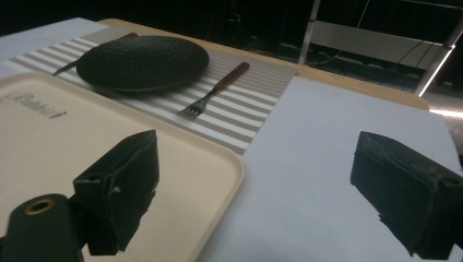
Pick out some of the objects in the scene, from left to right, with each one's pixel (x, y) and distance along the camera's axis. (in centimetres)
1. beige tray: [51, 130], 28.0 cm
2. black plate: [140, 62], 41.5 cm
3. fork with wooden handle: [198, 107], 33.0 cm
4. striped placemat: [232, 119], 31.9 cm
5. white metal rack: [430, 57], 136.3 cm

